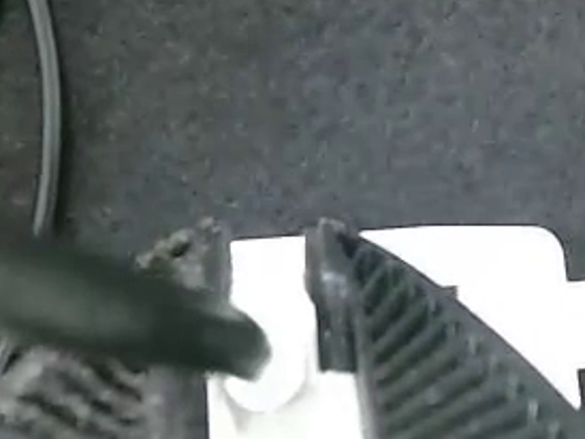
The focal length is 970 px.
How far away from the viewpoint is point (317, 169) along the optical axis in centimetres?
14.5

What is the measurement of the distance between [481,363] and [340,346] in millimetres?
21

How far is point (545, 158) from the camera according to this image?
0.147m

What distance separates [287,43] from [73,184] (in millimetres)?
37

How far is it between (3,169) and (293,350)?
0.052 metres

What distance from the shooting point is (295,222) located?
0.479 ft

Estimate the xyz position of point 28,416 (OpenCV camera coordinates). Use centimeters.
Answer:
(-2.5, 1.8, 9.5)

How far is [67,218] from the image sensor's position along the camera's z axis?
14.4 cm

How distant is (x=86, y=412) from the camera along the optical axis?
0.096 metres

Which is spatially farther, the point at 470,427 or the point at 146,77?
the point at 146,77

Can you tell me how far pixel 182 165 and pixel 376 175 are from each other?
0.095ft

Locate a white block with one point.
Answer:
(489,267)

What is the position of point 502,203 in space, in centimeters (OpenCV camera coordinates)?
(3.2, -0.2, 14.8)

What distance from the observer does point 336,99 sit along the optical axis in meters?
0.144

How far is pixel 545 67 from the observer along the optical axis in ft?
0.478

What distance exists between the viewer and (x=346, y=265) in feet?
0.399
